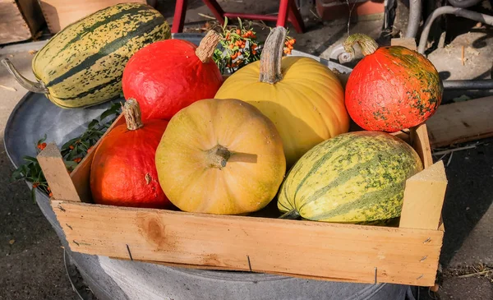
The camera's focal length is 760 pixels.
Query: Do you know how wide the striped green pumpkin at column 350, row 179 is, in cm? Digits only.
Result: 11.5
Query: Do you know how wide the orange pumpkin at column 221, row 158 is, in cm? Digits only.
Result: 16.4
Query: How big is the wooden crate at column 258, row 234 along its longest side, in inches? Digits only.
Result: 19.2
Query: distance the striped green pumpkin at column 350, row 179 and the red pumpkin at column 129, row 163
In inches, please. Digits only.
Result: 11.8
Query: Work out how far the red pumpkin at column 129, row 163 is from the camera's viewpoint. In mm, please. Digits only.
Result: 1031
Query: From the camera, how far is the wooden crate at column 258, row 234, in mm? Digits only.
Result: 952
